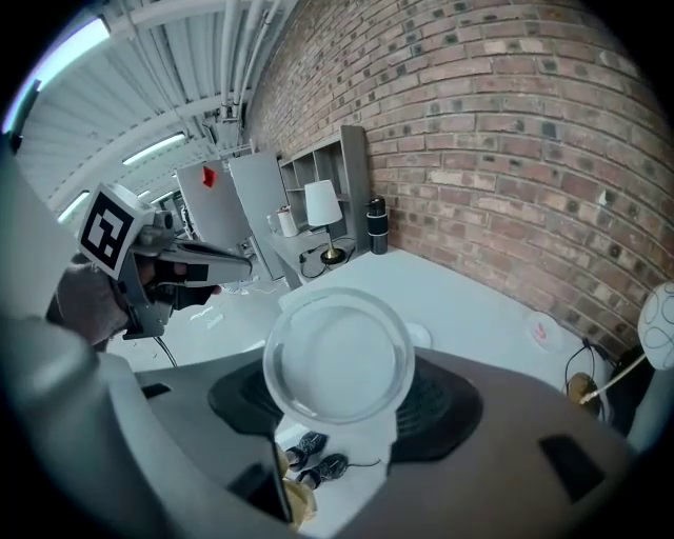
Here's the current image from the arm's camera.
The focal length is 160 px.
### Along the viewing direction, how far away is the cup seen at (339, 357) in centimetres? Return JSON.
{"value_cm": 6.6}

### Tell me how far into the scene the dish seen at (420, 336) sits, measured from the camera. Measure in centimetres. Return JSON.
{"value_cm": 36.9}

### What's the camera's distance to the spot at (311, 167) in centimetres? Return JSON.
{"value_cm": 100.1}

### Measure how far the spot at (377, 157) and the cup seen at (339, 357) are from each other. Measure in centimetres. Return JSON.
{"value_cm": 77.1}

